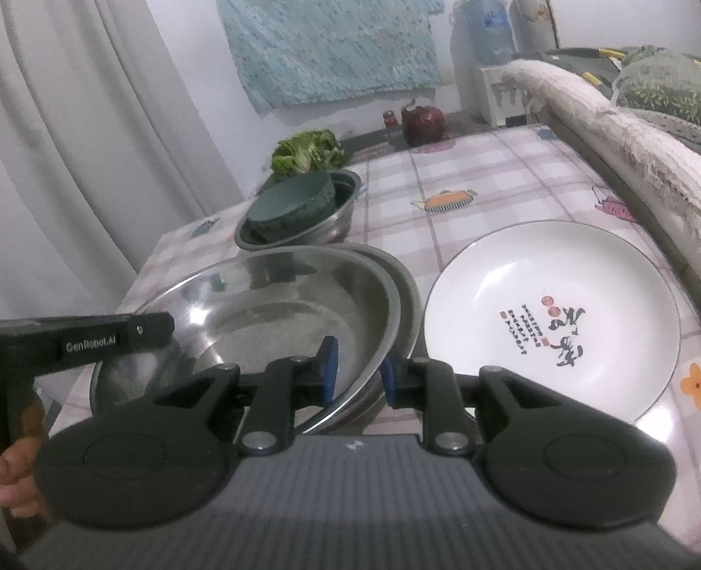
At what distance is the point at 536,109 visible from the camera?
1.692 ft

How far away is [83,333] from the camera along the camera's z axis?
117 mm

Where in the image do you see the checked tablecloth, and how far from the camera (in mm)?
(482, 184), 377 mm

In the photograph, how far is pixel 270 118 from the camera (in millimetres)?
2032

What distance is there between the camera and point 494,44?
1348mm

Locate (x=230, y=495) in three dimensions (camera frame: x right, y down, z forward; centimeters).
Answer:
(-2.0, 3.6, 4.0)

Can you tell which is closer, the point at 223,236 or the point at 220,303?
the point at 220,303

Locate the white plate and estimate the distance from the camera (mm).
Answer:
(552, 315), 204 mm

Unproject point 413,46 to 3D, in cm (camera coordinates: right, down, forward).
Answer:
(35.1, -133.0, 162.1)

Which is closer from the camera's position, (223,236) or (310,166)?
(223,236)

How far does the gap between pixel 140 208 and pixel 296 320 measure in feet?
5.159

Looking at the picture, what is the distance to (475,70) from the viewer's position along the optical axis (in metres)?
1.568

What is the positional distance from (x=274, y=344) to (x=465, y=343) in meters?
0.127

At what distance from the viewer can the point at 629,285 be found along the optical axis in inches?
7.28

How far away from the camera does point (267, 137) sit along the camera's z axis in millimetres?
2104

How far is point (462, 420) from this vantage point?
6.3cm

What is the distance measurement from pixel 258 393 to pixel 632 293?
259 millimetres

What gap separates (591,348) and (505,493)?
192mm

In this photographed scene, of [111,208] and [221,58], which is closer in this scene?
[111,208]
